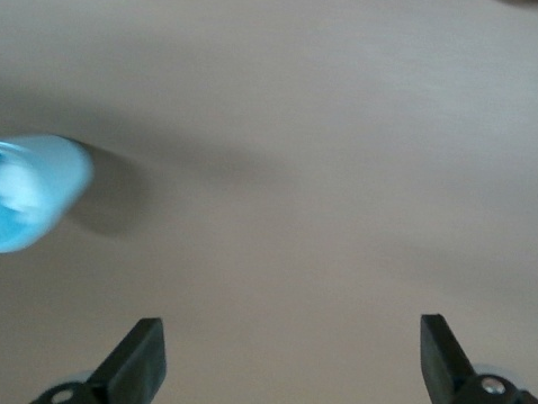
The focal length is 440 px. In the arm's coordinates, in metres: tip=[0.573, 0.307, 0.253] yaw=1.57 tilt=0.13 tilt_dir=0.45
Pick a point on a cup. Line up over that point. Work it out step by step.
Cup: pixel (19, 180)
Going straight down, the gripper lands at: (294, 164)
Offset right in the image ≈ -0.218 m
Offset up in the image ≈ 0.007 m, after correcting for the viewing angle (in raw pixels, the point is below the landing spot)
Image right, in the arm's axes = (cos(yaw), sin(yaw)) = (cos(1.57), sin(1.57)) = (0.001, 1.000)
Image up, in the arm's axes = (-sin(yaw), cos(yaw)) = (-1.000, 0.001)
Move = offset right * image right + offset up * image up = -0.218 * (0.001, 1.000) + 0.007 * (-1.000, 0.001) = (-0.007, -0.218) m
New position = tip + move = (0.573, 0.307) + (-0.007, -0.218) = (0.566, 0.089) m
Length of the move = sqrt((-0.007)^2 + (-0.218)^2) = 0.218 m
Lined up to begin with (within 0.02 m)? 0.218 >= 0.02, so no
